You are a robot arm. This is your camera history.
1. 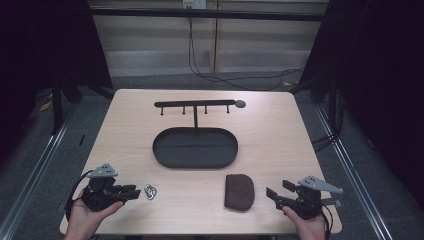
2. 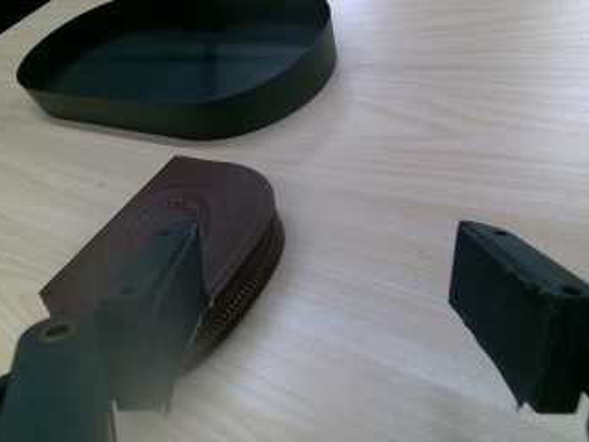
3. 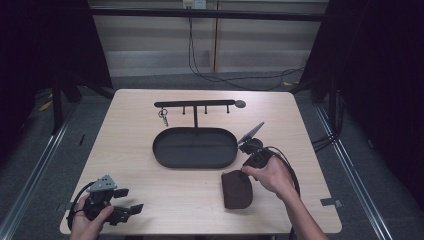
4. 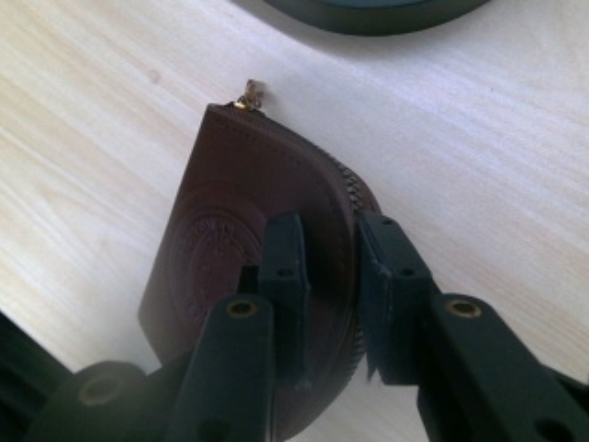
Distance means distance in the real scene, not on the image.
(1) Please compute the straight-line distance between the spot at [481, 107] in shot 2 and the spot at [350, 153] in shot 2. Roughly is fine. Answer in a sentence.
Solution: The distance is about 8 cm.
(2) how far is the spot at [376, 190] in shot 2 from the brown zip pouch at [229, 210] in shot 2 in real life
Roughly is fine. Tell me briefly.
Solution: Straight line: 8 cm.
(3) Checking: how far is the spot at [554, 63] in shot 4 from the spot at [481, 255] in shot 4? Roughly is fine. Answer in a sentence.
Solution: It comes to 7 cm.
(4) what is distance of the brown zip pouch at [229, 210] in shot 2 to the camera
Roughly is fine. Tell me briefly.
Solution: Roughly 18 cm.
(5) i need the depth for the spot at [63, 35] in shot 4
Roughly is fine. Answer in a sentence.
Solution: I'd say 19 cm.
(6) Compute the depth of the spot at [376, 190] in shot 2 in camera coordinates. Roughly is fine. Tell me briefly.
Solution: About 20 cm.
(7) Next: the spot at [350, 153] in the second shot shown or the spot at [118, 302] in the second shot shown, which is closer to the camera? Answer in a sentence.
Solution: The spot at [118, 302] in the second shot shown is nearer.
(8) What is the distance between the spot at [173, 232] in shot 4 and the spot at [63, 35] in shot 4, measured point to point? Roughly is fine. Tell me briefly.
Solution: Estimated: 11 cm.
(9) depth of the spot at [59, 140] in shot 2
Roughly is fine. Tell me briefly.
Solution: Looks like 31 cm.
